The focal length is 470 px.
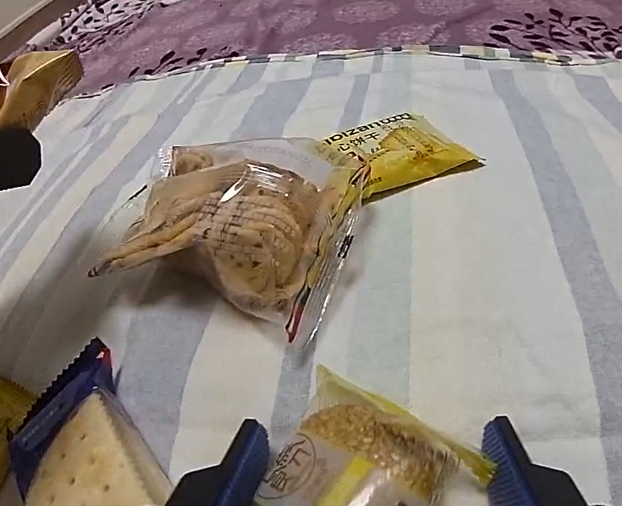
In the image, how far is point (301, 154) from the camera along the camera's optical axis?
0.543 feet

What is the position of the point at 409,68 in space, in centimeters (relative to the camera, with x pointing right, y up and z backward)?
(9.6, 19.2, -45.6)

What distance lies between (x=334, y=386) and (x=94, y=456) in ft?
0.244

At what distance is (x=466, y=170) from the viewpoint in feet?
0.691

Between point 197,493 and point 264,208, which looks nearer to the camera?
point 197,493

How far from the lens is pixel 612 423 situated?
0.109 metres

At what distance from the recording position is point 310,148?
170mm

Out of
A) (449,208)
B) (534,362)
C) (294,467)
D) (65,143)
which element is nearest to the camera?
(294,467)

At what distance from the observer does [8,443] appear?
13.9cm

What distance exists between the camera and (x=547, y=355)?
0.426 feet

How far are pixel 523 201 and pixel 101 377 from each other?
0.177 metres

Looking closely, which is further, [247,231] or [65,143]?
[65,143]

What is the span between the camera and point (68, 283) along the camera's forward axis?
0.208 metres

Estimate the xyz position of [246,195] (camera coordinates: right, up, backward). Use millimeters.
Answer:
(-22, 19, -156)

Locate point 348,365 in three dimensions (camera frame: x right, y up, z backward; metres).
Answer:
(0.011, -0.035, -0.143)

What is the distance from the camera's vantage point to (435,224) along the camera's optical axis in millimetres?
185

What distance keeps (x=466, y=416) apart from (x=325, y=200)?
0.275 feet

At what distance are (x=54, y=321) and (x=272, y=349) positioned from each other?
0.110 meters

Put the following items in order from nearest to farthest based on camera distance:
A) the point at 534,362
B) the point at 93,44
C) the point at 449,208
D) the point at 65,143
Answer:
the point at 534,362 → the point at 449,208 → the point at 65,143 → the point at 93,44

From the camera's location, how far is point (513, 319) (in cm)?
14.3

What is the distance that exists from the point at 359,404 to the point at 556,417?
0.188 feet

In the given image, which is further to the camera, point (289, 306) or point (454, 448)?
point (289, 306)

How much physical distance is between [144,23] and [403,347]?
911 mm
